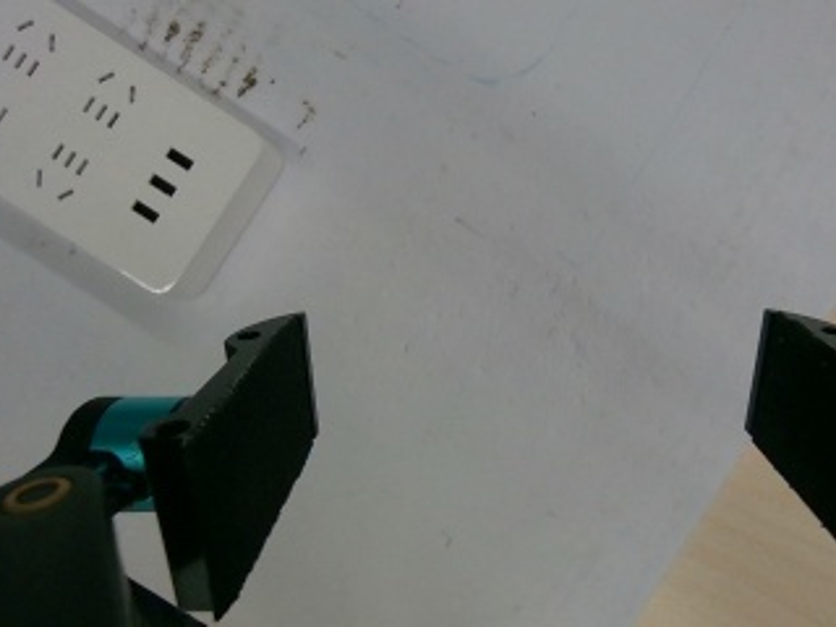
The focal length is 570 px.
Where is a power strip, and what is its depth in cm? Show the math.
Position in the image: (58, 121)
Endpoints: (24, 213), (122, 47)
Size in pixels = sqrt((122 - 24)^2 + (213 - 47)^2) = 193 px
Real size ≈ 8.6 cm
Depth = focal length * real size / size in pixels = 570 * 8.6 / 193 = 25.4 cm
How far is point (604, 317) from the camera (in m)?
0.29
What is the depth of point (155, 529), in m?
0.28
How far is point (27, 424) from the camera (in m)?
0.28
